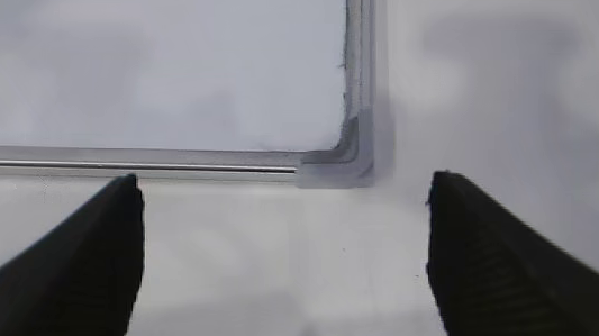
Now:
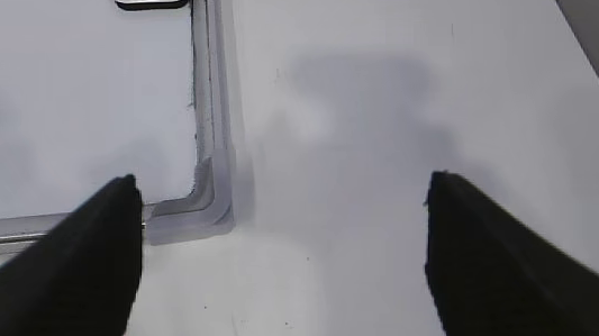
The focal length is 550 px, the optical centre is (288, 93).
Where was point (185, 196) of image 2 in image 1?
[332, 148]
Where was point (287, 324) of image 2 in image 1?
[418, 277]
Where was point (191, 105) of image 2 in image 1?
[342, 66]
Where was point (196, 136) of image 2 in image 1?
[344, 95]
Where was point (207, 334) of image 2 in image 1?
[344, 272]
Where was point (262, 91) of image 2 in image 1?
[410, 58]
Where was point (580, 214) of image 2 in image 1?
out of view
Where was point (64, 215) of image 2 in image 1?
[228, 152]
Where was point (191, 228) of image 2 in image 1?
[335, 178]
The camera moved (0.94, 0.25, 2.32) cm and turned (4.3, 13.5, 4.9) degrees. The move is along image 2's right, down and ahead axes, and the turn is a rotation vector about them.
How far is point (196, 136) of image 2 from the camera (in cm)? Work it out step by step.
Match in image 1: (344, 95)
Lens distortion: small
Without the rotation = (344, 95) rotated by (-4.3, -13.5, -4.9) degrees = (216, 137)
Disparity in x = 216 − 196 = 20 px
Pixels from centre = 216 − 288 = -72 px
Depth = (focal length × move right − pixels from centre × move ahead) ÷ disparity = (550 × 0.94 − (-72) × 2.32) ÷ 20 = (517 − (-167.04)) ÷ 20 = 684.04 ÷ 20 = 34.2 cm
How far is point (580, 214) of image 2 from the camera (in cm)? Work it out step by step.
Match in image 1: out of view, so can't triangulate
Depth by eye ≈ 33.5 cm
